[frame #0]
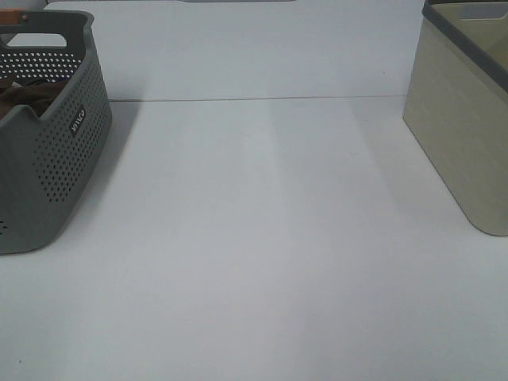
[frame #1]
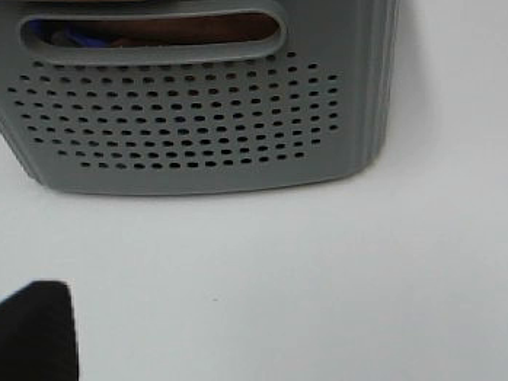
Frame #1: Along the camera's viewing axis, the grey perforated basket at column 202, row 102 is 37.5 centimeters out.
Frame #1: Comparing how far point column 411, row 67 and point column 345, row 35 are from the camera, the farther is point column 411, row 67.
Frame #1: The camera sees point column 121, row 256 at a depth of 43.5 centimeters.
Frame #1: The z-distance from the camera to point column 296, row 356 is 38.6 centimeters.
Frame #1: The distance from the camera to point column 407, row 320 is 39.1 centimeters.
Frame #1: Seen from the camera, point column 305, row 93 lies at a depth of 37.5 centimeters.
